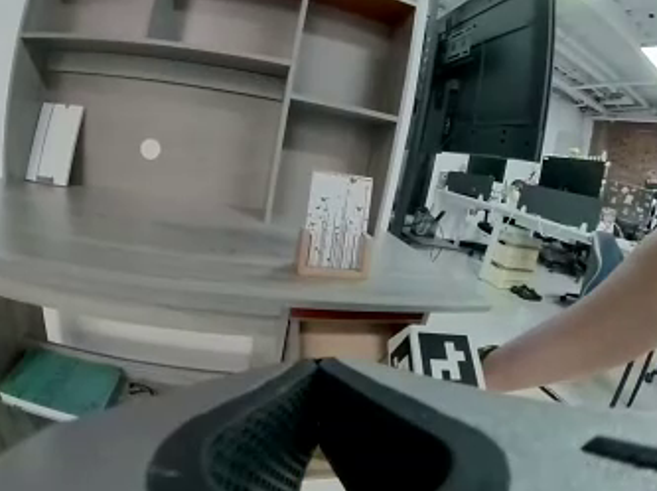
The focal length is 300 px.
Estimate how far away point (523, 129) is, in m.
0.787
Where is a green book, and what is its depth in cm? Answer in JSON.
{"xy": [64, 385], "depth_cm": 49.8}
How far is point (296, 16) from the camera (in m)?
0.659
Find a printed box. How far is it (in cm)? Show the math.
Position in the image: (336, 227)
Edge pixels: (305, 222), (366, 228)
Apparent size = sqrt((366 - 305)^2 + (228 - 222)^2) = 61 px
Actual size ≈ 9.0 cm
Depth = focal length * actual size / apparent size = 300 * 9.0 / 61 = 44.3 cm
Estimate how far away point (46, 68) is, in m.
0.547
